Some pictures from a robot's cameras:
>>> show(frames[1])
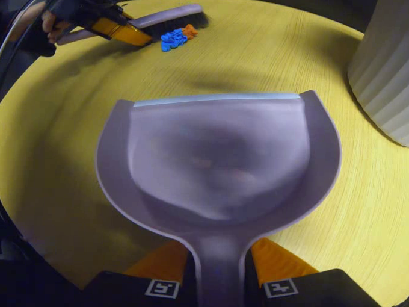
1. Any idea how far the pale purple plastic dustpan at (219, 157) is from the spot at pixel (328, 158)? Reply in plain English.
Roughly 3.4 in in a straight line.
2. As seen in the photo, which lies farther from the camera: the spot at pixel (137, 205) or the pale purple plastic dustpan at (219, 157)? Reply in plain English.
It would be the pale purple plastic dustpan at (219, 157).
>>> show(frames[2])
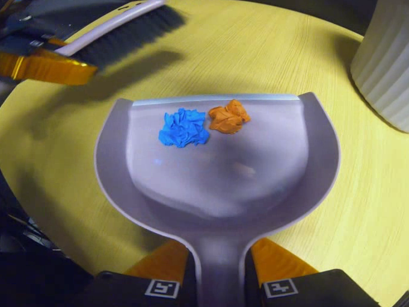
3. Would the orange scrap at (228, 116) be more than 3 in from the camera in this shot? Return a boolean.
true
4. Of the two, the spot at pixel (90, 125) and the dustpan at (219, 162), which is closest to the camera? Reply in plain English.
The dustpan at (219, 162) is nearer the lens.
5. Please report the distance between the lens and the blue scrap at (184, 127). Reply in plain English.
I'd estimate 6.5 in.
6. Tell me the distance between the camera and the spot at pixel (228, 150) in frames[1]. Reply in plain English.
6.2 in.
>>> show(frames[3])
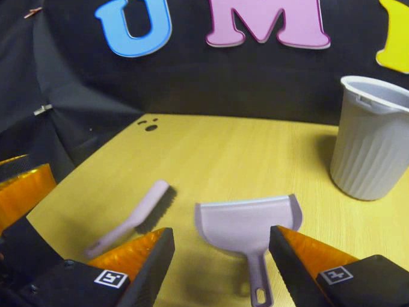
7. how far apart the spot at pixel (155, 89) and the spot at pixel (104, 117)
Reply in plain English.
Roughly 11.0 in.
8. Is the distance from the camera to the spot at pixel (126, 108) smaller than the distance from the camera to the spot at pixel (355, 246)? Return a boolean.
false
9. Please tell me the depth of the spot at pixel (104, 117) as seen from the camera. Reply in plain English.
It's 27.7 in away.
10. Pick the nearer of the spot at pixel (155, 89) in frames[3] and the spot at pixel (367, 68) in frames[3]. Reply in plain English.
Should be the spot at pixel (367, 68) in frames[3].
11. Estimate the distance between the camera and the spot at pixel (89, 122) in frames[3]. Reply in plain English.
I'd say 27.3 in.
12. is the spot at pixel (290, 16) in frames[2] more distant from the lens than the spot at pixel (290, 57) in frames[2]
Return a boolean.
true
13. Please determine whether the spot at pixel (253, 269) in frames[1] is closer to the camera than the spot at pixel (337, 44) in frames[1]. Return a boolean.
true
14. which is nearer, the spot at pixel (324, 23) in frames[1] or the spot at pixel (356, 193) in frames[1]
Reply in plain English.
The nearer one is the spot at pixel (356, 193) in frames[1].
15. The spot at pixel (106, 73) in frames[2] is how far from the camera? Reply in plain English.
Depth: 9.5 in.
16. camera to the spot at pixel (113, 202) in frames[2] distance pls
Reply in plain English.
4.3 in or so.
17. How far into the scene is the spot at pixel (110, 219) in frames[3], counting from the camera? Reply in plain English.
13.3 in from the camera.
